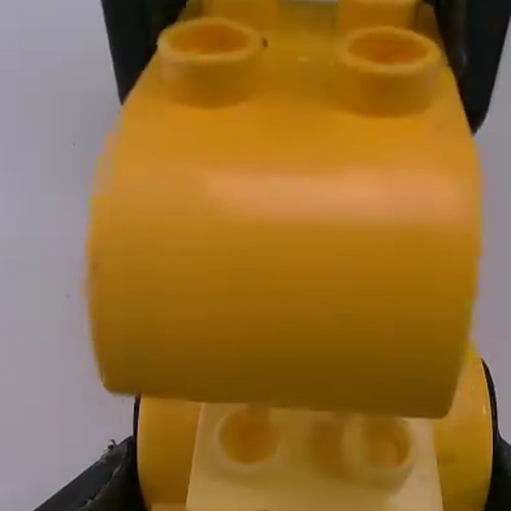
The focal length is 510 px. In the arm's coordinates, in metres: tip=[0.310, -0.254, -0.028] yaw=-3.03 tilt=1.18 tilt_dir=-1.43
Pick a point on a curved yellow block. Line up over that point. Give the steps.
Curved yellow block: at (284, 278)
Spot straight below the gripper: (303, 467)
Error right in the image ≈ 0.003 m
Error up in the image ≈ -0.005 m, after correcting for the viewing angle (in raw pixels, the point is above the landing spot)
Image right, in the arm's axes = (cos(yaw), sin(yaw)) = (cos(-3.03), sin(-3.03)) = (-0.994, -0.111)
Image up, in the arm's axes = (-sin(yaw), cos(yaw)) = (0.111, -0.994)
Move = error right * image right + error up * image up = 0.003 * (-0.994, -0.111) + (-0.005) * (0.111, -0.994) = (-0.004, 0.005) m
Goal = tip + move = (0.310, -0.254) + (-0.004, 0.005) = (0.306, -0.249) m
Length of the move = sqrt((-0.004)^2 + 0.005^2) = 0.006 m
Lined up already (within 0.02 m)? 0.006 < 0.02, so yes
